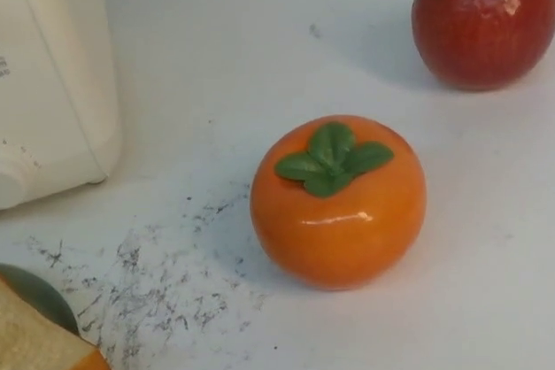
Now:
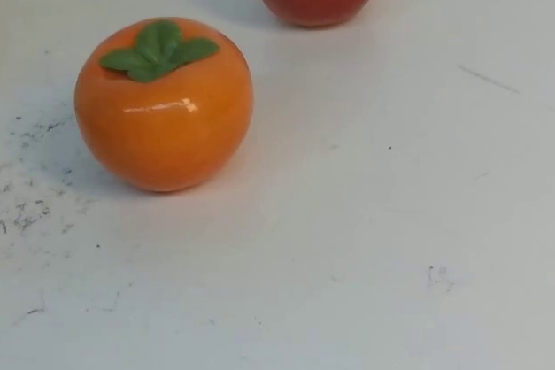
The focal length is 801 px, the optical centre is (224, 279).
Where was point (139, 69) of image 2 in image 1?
[315, 178]
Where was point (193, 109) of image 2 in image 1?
[369, 220]
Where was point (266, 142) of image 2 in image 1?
[437, 229]
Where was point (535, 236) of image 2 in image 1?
out of view
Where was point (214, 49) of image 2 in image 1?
[388, 156]
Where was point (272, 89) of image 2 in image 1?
[439, 166]
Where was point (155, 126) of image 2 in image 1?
[332, 239]
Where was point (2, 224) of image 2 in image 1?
[183, 319]
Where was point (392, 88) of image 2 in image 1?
out of view
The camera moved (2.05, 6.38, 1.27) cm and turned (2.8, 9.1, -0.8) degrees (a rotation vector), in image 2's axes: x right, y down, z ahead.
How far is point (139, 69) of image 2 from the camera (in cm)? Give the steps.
Match in image 1: (315, 178)
Lens distortion: small
With the camera's turn undone = (315, 178) rotated by (-2.8, -9.1, 0.8) degrees = (188, 218)
Parallax in y = 218 - 69 = 149 px
Pixels from centre = 218 - 279 = -61 px
Depth = (focal length * move down - pixels from centre * move ahead) / parallax = (801 * 6.38 - (-61) * 1.27) / 149 = (5110.38 - (-77.47)) / 149 = 5187.85 / 149 = 34.8 cm
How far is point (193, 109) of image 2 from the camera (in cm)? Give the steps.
Match in image 1: (369, 220)
Lens distortion: small
With the camera's turn undone = (369, 220) rotated by (-2.8, -9.1, 0.8) degrees = (241, 261)
Parallax in y = 261 - 109 = 152 px
Pixels from centre = 261 - 279 = -18 px
Depth = (focal length * move down - pixels from centre * move ahead) / parallax = (801 * 6.38 - (-18) * 1.27) / 152 = (5110.38 - (-22.86)) / 152 = 5133.24 / 152 = 33.8 cm
